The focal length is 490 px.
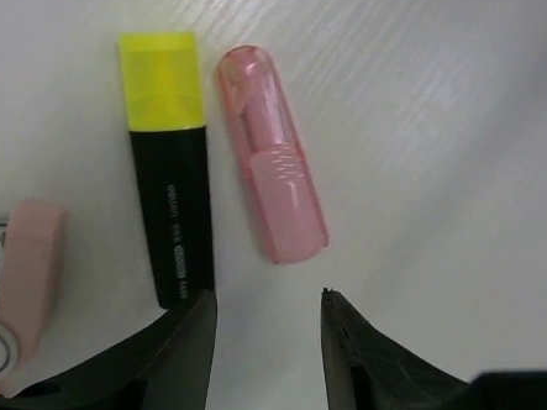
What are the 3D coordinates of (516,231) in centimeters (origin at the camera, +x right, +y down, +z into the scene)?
(11.6, 1.3, 22.6)

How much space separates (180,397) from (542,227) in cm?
20.0

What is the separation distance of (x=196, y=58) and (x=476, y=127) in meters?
0.120

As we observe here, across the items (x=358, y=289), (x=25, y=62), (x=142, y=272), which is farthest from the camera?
(x=358, y=289)

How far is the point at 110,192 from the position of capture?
0.616 feet

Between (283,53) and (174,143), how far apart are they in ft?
0.177

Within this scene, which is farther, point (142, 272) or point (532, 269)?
point (532, 269)

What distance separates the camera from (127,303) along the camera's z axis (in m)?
0.201

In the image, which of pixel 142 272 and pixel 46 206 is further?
pixel 142 272

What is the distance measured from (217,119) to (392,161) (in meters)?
0.075

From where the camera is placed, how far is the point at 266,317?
0.214 meters

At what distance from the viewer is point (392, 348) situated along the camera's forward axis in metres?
0.094

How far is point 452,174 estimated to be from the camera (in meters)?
0.212

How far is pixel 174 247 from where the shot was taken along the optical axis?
186 millimetres

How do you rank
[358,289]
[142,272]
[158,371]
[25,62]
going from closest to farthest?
[158,371]
[25,62]
[142,272]
[358,289]

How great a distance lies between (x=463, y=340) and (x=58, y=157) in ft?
0.667

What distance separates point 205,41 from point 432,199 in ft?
0.380

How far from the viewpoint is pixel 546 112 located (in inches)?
8.38

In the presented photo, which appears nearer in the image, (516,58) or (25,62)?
(25,62)

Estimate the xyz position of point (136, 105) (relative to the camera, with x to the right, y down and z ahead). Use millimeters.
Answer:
(-47, -34, 169)

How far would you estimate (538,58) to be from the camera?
0.205m

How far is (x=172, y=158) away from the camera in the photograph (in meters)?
0.174

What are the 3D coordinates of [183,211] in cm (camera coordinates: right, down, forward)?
(-3.4, 0.3, 18.2)
